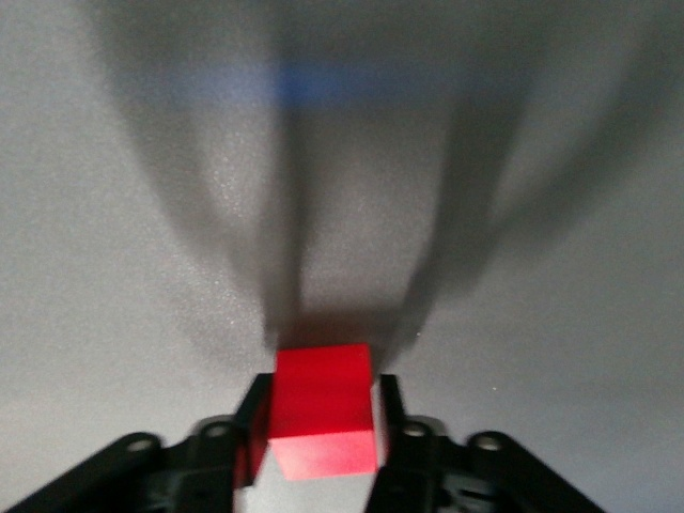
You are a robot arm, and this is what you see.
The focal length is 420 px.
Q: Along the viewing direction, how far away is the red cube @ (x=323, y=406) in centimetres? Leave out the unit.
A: 13.7
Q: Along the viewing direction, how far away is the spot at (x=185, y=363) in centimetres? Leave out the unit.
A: 15.6
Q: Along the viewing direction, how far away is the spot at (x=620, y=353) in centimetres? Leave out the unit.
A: 16.2
